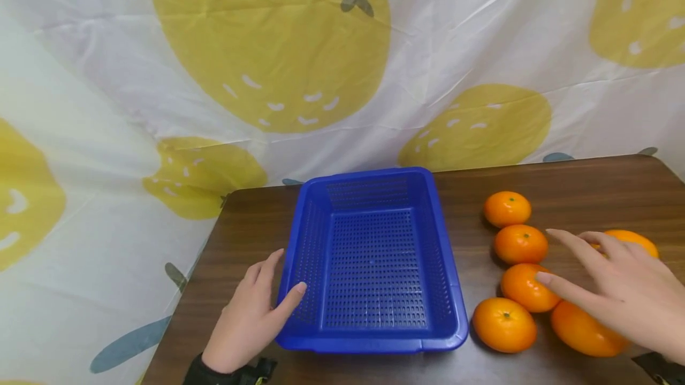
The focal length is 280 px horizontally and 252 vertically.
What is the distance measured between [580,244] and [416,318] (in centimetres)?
26.3

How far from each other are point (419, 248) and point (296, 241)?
23.6 cm

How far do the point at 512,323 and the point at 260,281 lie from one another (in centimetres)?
34.4

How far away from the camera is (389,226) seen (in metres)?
0.587

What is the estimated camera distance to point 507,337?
36.8 centimetres

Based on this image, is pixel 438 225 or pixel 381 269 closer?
pixel 438 225

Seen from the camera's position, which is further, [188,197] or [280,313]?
[188,197]

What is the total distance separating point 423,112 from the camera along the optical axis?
48.1 cm

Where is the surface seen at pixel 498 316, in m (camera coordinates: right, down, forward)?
(0.207, 0.186, 0.376)

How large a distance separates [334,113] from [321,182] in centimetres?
15.7

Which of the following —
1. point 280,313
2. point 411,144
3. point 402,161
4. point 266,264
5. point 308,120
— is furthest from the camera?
point 402,161

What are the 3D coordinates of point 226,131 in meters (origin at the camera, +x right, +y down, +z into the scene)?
(-0.239, -0.137, 0.546)

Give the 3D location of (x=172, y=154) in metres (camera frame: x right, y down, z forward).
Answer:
(-0.359, -0.088, 0.565)

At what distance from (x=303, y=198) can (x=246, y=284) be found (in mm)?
226

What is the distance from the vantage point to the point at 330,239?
1.934 feet

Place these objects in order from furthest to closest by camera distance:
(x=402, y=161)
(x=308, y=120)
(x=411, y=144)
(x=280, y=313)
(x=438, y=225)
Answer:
(x=402, y=161)
(x=411, y=144)
(x=308, y=120)
(x=438, y=225)
(x=280, y=313)

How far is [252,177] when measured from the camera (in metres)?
0.708

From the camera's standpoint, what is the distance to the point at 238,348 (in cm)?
30.9

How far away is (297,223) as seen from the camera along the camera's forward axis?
0.515 metres

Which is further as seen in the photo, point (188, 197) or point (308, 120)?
point (188, 197)

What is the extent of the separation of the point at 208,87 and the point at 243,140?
13.4 cm

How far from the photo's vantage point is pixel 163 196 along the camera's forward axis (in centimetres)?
58.2

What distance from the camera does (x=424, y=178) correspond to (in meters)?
0.522
